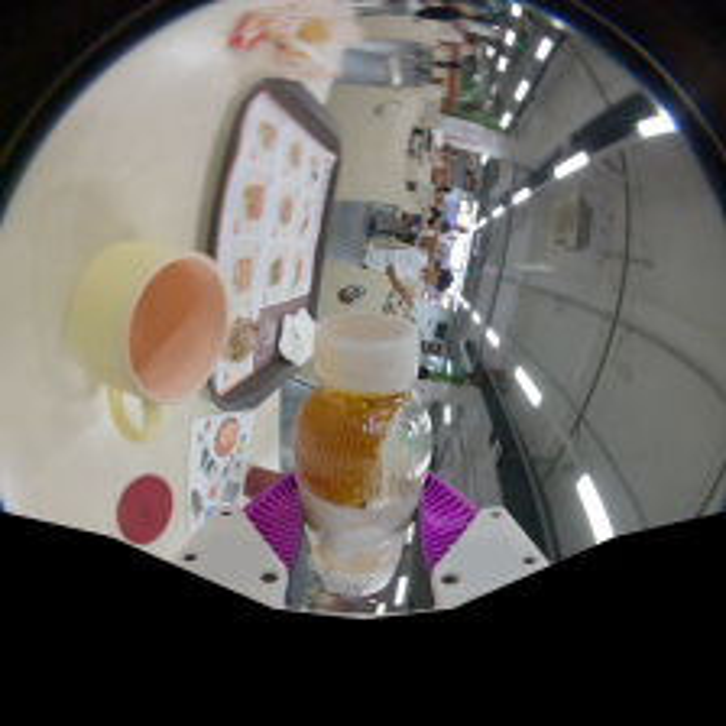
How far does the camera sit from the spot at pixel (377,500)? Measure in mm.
91mm
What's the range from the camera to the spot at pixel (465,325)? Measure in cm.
801.0cm
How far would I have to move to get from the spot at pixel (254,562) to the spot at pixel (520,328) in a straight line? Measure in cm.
680.6cm
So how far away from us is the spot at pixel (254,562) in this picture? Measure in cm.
6.5cm
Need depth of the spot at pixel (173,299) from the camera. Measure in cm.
16.6cm
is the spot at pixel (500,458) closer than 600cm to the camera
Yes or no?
yes
